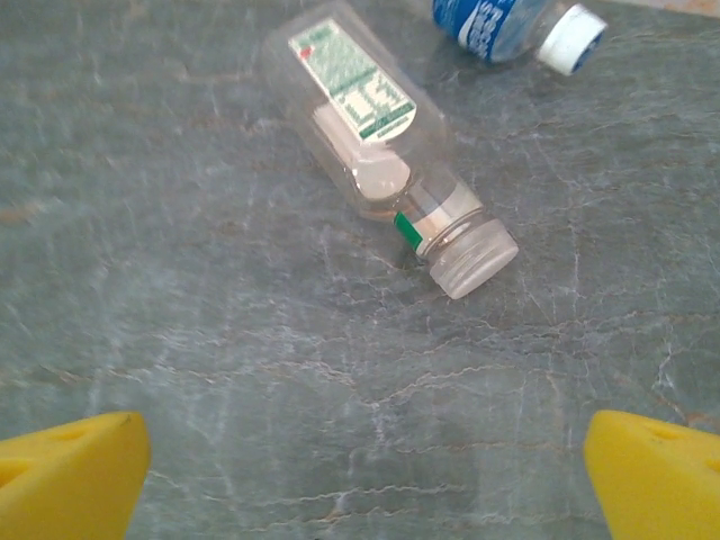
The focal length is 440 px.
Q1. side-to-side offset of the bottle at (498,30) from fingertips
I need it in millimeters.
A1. 74 mm to the right

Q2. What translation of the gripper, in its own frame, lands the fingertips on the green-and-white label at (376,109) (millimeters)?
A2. 5 mm to the right / 49 mm up / 145 mm forward

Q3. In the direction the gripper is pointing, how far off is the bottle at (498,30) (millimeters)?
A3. about 204 mm

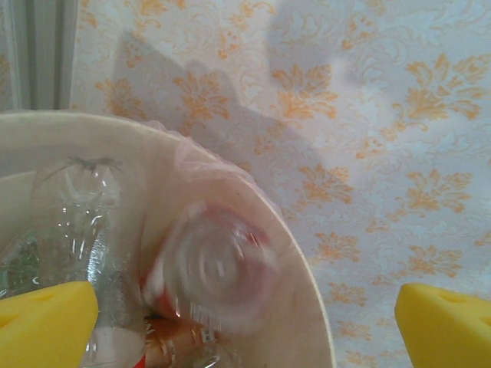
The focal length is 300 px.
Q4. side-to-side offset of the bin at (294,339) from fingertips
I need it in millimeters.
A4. 32 mm to the right

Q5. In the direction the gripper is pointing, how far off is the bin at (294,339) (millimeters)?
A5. about 65 mm

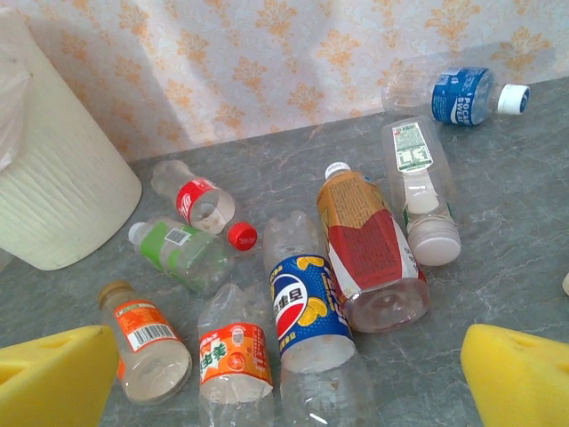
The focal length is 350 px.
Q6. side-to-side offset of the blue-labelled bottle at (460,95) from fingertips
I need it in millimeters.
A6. 190 mm to the right

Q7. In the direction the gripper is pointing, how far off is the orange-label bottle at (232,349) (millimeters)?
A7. about 122 mm

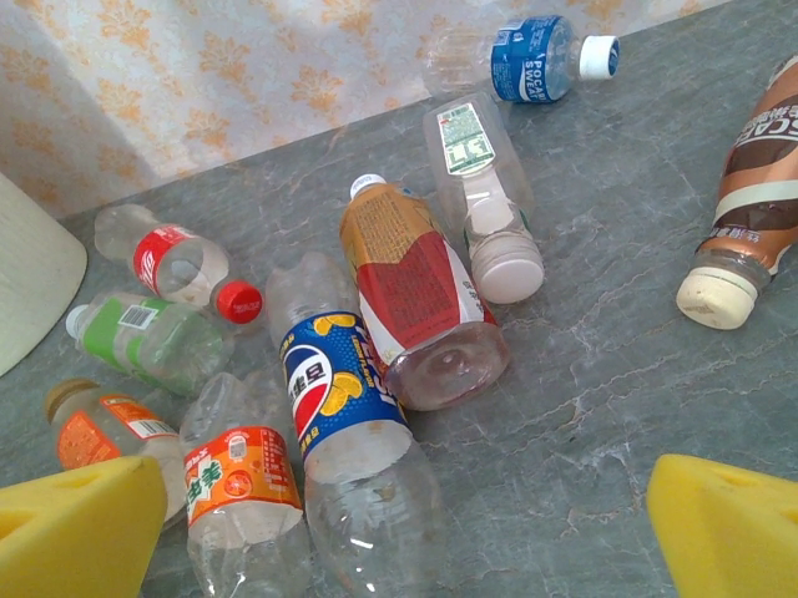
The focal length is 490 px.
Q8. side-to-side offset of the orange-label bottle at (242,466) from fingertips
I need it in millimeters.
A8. 82 mm to the left

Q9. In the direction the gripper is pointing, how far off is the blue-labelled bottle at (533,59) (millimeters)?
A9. about 343 mm

